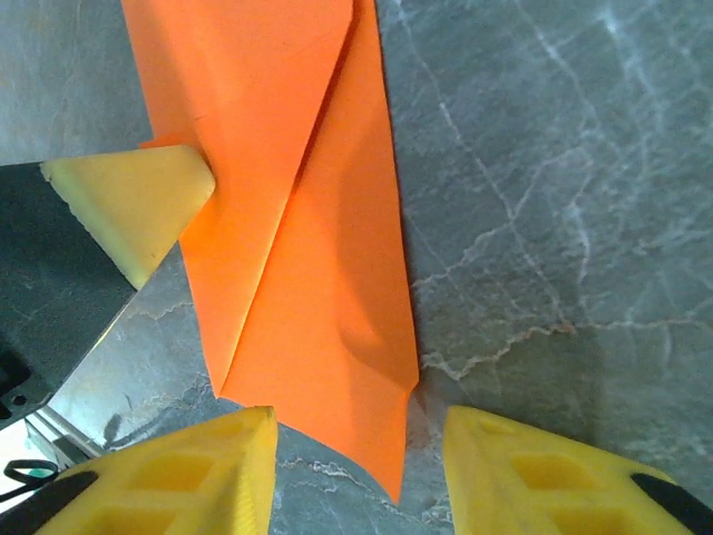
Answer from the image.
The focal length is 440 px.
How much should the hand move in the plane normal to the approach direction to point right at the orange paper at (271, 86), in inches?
In the gripper's own frame, pointing the fingers straight at the orange paper at (271, 86) calls for a shift of 0.9 inches to the left and 2.6 inches up.
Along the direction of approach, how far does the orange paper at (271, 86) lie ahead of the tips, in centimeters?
About 4.5 centimeters, forward only.
